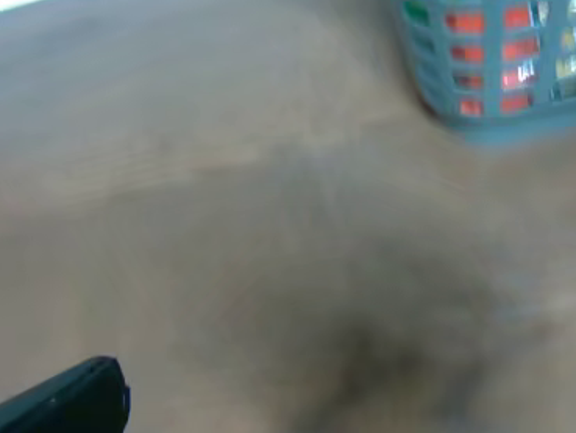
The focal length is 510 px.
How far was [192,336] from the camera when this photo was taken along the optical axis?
0.339 m

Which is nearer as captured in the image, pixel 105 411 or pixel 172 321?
pixel 105 411

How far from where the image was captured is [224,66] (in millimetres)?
482

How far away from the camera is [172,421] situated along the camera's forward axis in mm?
312

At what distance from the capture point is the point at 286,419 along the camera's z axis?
29.0 centimetres

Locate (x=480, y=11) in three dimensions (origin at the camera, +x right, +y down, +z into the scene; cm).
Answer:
(9.4, -10.0, 23.4)

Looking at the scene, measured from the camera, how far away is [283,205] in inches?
14.68

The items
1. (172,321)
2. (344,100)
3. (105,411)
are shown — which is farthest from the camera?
(344,100)

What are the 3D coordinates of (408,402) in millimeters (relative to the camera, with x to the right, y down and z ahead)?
(66, 102, 273)

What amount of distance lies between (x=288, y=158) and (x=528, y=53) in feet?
0.636

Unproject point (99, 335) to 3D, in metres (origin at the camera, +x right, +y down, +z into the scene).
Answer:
(-0.123, 0.079, 0.362)

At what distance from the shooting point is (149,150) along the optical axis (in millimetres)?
448

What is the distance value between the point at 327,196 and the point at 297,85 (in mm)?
124

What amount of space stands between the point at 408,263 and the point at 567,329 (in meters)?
0.101

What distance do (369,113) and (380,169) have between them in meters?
0.058

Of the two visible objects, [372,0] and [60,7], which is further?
[60,7]

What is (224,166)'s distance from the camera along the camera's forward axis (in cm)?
41.2

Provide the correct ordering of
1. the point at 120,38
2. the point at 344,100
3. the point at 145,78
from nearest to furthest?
the point at 344,100, the point at 145,78, the point at 120,38

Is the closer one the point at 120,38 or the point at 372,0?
the point at 372,0

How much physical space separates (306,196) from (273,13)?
0.232 metres

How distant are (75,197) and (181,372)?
0.632 ft

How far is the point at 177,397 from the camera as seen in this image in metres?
0.319

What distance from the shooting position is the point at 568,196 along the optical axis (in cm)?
30.5
